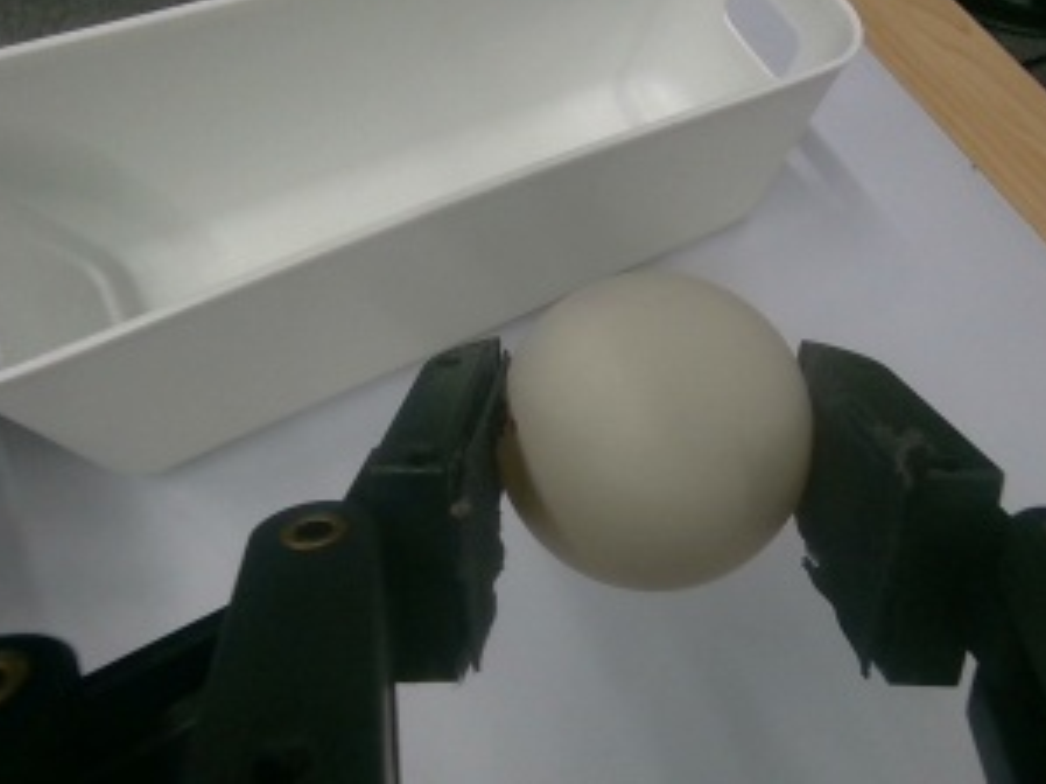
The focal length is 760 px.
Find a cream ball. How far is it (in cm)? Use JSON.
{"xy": [652, 456], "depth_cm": 8.5}
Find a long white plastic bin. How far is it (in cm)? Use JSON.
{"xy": [309, 169], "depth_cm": 29.1}
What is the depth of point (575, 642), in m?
0.243
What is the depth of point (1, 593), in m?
0.232
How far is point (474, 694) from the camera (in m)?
0.234
